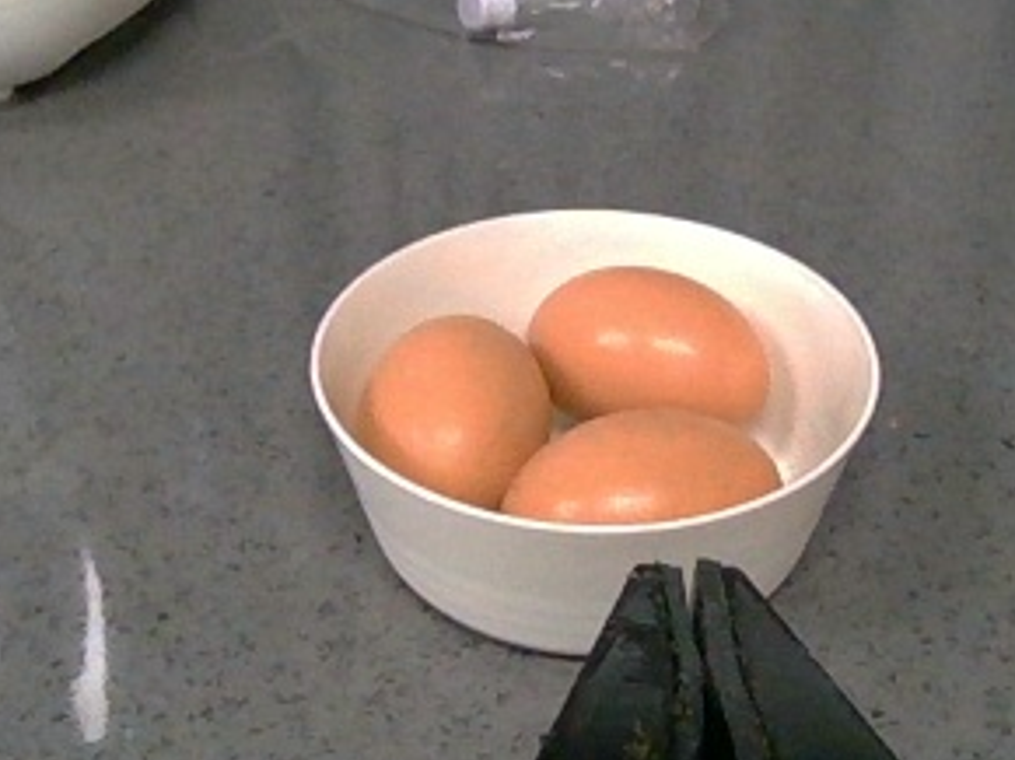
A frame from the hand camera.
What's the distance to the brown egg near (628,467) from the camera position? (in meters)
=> It's about 0.265 m away.
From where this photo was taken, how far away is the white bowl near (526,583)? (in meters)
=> The camera is 0.259 m from the white bowl near (526,583).
